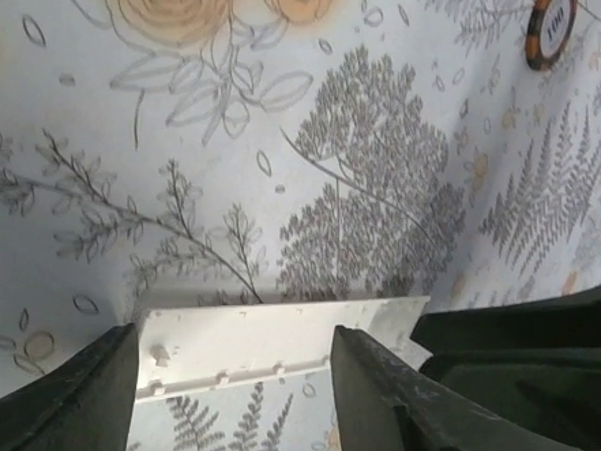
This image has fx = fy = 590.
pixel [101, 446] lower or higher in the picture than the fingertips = lower
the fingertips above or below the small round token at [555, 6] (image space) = below
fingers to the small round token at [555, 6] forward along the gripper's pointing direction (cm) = 16
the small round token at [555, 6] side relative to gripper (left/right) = right
